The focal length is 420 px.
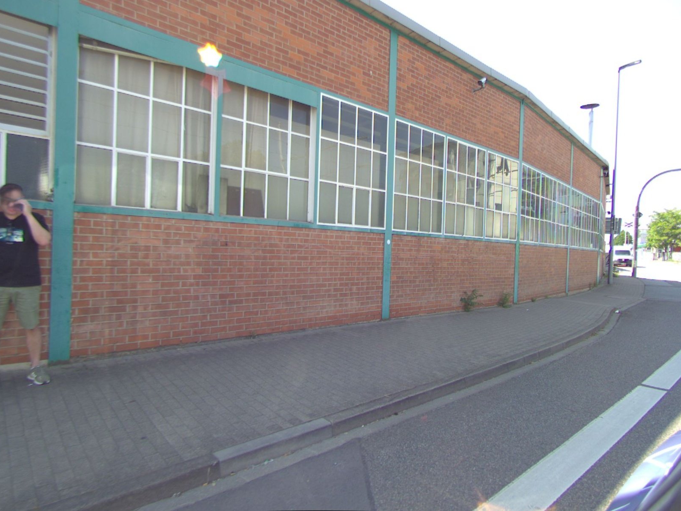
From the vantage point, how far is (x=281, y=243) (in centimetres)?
603

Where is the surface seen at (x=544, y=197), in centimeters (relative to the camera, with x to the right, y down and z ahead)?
(589, -161, 1253)

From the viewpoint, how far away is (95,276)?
14.5ft

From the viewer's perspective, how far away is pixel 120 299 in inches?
181

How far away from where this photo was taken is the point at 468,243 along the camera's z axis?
9.37m

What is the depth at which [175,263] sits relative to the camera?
4.99 metres

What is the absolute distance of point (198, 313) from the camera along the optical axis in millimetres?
5172

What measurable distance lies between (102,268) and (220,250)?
1.40m

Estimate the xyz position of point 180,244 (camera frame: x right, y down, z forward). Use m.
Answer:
(-1.94, -0.13, 5.03)

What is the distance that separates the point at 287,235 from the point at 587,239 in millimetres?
14358

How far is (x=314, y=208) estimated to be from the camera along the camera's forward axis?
643 centimetres

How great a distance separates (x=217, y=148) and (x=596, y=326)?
765 centimetres

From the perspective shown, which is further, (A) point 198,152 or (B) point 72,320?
(A) point 198,152

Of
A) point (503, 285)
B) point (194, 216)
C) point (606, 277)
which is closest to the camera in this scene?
point (194, 216)

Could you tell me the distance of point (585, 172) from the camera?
633 inches

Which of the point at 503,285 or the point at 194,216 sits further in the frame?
the point at 503,285

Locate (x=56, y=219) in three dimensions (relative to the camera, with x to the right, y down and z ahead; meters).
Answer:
(-2.87, -0.34, 4.13)

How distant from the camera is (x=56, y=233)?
4.13 m

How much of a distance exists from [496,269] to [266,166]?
6.41 m

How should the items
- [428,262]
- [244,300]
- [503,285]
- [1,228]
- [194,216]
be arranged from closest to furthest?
[1,228] < [194,216] < [244,300] < [428,262] < [503,285]

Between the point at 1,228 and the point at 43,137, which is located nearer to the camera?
the point at 1,228

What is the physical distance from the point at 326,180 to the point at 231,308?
2.38m

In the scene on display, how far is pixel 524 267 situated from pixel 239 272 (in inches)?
331
